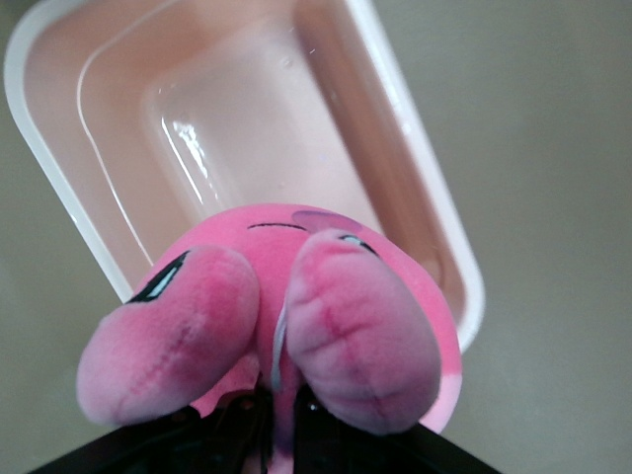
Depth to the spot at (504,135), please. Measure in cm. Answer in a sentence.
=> The distance from the camera to the spot at (504,135) is 37.6 centimetres.
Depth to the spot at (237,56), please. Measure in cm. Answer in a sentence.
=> The distance from the camera to the spot at (237,56) is 36.5 centimetres.
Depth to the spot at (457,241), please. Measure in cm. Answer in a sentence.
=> The distance from the camera to the spot at (457,241) is 26.8 centimetres.
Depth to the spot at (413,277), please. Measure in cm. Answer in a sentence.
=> The distance from the camera to the spot at (413,277) is 17.2 centimetres.
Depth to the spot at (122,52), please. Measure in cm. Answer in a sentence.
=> The distance from the camera to the spot at (122,52) is 34.8 centimetres.
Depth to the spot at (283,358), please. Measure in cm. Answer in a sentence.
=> The distance from the camera to the spot at (283,358) is 11.8 centimetres.
